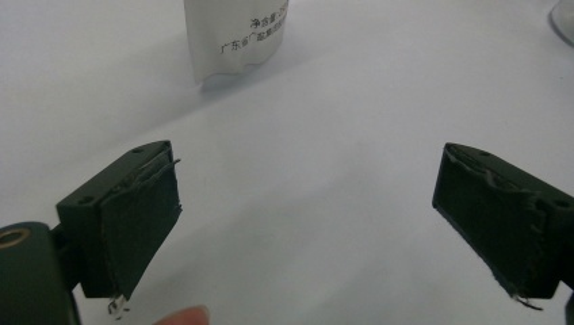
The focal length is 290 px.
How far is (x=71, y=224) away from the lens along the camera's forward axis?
0.201 feet

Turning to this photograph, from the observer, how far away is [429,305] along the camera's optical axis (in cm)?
12.3

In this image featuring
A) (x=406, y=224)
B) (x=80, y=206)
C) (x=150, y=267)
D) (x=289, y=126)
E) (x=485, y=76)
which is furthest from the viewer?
(x=485, y=76)

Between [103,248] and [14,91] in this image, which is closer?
[103,248]

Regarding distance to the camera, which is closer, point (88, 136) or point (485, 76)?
point (88, 136)

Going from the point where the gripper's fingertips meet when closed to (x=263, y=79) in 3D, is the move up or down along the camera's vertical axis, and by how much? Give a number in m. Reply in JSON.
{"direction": "up", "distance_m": 0.052}

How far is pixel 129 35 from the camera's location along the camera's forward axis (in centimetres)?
18.2

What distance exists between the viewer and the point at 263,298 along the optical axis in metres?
0.117

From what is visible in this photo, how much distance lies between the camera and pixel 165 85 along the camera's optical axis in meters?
0.165

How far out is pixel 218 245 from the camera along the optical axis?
125 millimetres

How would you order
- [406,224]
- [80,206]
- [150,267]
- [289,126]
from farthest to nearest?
1. [289,126]
2. [406,224]
3. [150,267]
4. [80,206]

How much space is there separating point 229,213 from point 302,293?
4.6 cm

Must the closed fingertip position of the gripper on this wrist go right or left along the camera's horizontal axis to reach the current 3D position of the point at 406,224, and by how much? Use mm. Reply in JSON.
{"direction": "right", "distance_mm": 48}

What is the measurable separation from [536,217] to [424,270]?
78mm

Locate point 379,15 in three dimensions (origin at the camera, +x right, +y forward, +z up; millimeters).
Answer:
(70, 222, 112)

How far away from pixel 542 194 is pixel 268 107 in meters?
0.127

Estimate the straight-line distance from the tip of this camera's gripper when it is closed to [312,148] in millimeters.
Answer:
45

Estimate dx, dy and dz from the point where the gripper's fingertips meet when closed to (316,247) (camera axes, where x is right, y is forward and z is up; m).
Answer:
(0.003, 0.018, -0.035)

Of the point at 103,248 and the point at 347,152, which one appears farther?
the point at 347,152

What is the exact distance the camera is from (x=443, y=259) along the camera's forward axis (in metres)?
0.134

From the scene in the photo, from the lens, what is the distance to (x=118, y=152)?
14.1cm

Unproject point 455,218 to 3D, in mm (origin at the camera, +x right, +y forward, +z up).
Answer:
(50, 86, -16)

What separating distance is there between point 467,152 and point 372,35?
152 mm

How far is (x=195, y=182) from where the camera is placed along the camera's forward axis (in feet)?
0.454

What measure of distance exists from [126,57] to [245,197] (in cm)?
11.4

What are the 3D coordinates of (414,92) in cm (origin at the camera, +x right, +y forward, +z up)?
(8.1, 18.6, 4.4)

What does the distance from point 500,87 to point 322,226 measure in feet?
0.538
